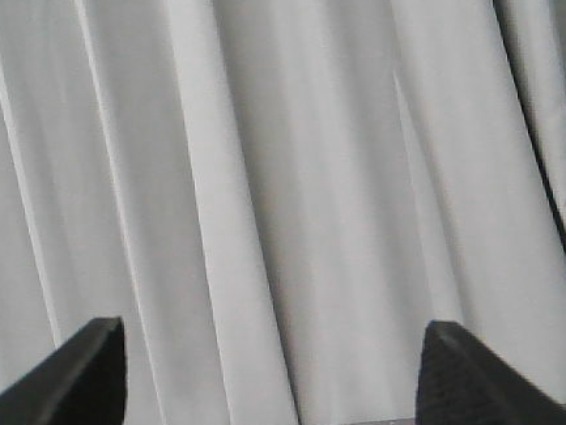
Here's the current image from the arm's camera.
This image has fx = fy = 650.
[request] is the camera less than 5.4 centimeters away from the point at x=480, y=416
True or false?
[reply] false
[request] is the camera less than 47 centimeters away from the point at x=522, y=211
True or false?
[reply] false
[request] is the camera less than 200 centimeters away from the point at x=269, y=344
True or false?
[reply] true
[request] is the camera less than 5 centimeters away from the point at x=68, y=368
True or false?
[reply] false
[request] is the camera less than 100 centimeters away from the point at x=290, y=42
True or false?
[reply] true
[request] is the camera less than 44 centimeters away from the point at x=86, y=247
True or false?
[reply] false
